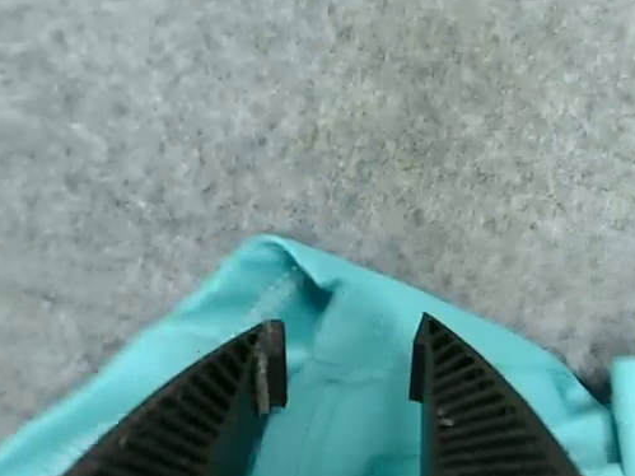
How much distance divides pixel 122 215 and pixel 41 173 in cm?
1.8

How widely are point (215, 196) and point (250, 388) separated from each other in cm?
4.4

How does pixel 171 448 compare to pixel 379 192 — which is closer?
pixel 171 448

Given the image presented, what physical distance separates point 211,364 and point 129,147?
0.050 m

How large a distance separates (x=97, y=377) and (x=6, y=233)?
1.36 inches

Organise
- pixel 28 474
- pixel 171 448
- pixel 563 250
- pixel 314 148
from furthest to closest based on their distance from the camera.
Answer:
1. pixel 563 250
2. pixel 314 148
3. pixel 28 474
4. pixel 171 448

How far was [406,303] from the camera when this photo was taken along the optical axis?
5.54 inches

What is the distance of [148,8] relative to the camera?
123 mm

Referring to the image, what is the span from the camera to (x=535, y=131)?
167 mm

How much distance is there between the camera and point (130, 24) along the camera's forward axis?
4.80 inches

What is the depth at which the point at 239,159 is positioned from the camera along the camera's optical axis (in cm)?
13.3

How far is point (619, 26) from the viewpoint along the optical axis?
0.177 metres

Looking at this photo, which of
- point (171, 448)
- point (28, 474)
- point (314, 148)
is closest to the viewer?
point (171, 448)

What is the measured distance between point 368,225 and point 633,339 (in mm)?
104

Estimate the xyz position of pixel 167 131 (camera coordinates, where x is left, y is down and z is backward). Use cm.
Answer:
(3.3, -2.3, -12.6)

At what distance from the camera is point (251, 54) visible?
0.132 meters

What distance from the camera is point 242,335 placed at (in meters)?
0.120

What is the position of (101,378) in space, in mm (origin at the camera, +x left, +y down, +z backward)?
(46, 30, -121)

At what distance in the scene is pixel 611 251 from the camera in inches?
7.15

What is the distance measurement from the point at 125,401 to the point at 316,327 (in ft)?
0.146

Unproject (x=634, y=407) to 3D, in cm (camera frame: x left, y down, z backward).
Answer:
(-8.2, 4.4, -15.2)

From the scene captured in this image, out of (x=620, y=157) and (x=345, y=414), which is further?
(x=620, y=157)
